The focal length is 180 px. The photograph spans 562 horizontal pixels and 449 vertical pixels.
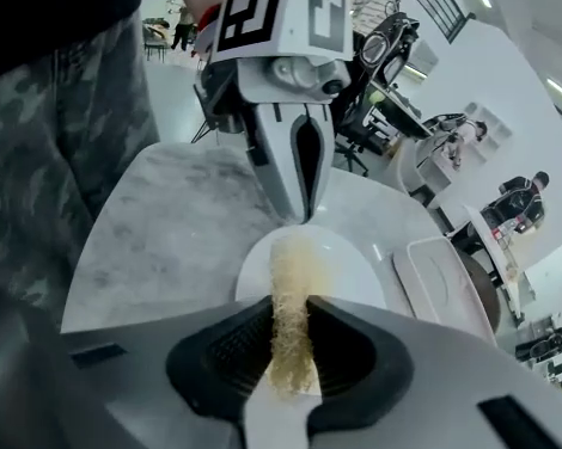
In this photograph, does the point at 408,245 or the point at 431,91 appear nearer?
the point at 408,245

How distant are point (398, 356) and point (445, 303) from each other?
29.9cm

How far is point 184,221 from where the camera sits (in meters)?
0.150

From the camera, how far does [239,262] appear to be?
0.498ft

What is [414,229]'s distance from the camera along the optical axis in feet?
1.033

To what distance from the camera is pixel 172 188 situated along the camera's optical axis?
0.531 feet

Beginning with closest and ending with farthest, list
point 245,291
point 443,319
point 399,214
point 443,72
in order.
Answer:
point 245,291 < point 443,319 < point 399,214 < point 443,72

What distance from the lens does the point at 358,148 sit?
1766 millimetres

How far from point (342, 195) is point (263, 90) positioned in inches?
8.33

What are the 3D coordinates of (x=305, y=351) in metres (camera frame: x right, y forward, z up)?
(0.012, 0.090, -0.070)

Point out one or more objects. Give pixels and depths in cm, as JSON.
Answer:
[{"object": "plate", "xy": [354, 274], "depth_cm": 18.2}, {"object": "scrubber", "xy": [292, 301], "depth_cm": 10.7}]

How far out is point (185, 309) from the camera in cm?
11.6

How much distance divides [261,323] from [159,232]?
10.9 cm

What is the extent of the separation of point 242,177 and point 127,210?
12.4 cm

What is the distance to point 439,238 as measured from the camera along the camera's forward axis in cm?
28.6

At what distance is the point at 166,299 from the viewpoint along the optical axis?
114mm

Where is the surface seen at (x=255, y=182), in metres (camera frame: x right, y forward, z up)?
(-0.031, 0.211, 0.050)

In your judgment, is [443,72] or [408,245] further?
[443,72]
